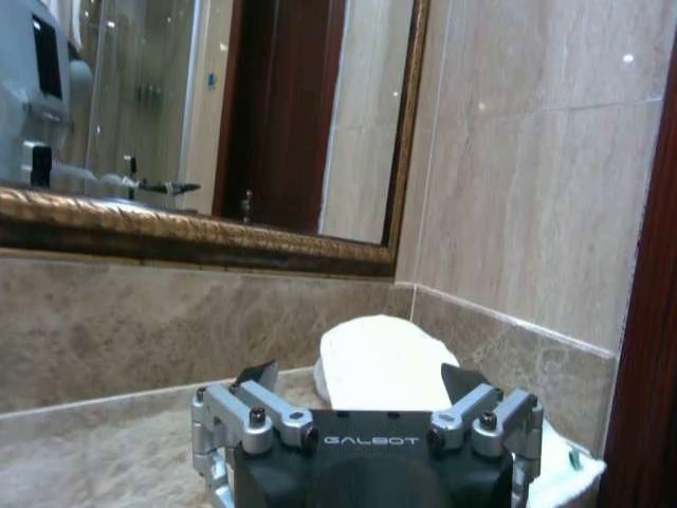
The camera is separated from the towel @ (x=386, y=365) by 46 centimetres.
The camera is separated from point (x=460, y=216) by 71 centimetres.
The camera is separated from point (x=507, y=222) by 64 centimetres.
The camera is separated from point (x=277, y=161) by 131 centimetres.
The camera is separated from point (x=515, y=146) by 64 centimetres.
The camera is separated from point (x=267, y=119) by 140 centimetres.
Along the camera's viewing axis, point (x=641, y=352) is 48 centimetres out.
